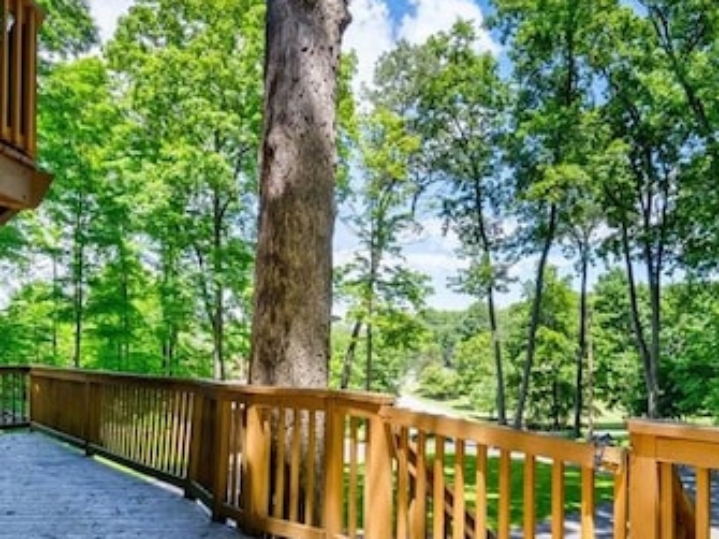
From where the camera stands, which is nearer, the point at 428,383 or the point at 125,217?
the point at 125,217

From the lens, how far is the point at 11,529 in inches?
159

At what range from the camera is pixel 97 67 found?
13.5 m

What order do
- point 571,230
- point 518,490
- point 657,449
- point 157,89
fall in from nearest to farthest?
point 657,449
point 518,490
point 157,89
point 571,230

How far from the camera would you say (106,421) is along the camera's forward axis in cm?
661

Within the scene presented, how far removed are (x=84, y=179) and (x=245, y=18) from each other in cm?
527

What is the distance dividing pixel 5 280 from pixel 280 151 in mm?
12327

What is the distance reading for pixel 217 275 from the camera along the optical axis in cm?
1387

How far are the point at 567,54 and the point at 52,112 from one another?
11763mm

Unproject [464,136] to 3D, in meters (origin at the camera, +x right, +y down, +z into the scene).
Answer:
(2.83, -3.55, 17.98)

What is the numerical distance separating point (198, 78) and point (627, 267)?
11540mm

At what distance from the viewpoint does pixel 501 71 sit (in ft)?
57.9

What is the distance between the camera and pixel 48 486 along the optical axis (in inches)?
211

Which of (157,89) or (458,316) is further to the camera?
(458,316)

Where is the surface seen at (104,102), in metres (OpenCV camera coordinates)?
(-5.42, -3.47, 13.46)

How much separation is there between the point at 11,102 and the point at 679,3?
1543 centimetres

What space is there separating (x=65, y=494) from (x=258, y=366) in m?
2.19

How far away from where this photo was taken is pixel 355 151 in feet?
54.5

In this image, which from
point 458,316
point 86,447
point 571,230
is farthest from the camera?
point 458,316

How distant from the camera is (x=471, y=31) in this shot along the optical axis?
17.7 meters

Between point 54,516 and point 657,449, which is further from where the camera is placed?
point 54,516

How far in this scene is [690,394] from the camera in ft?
43.9

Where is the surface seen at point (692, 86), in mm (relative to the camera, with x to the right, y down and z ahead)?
(7297, -3919, 14864)
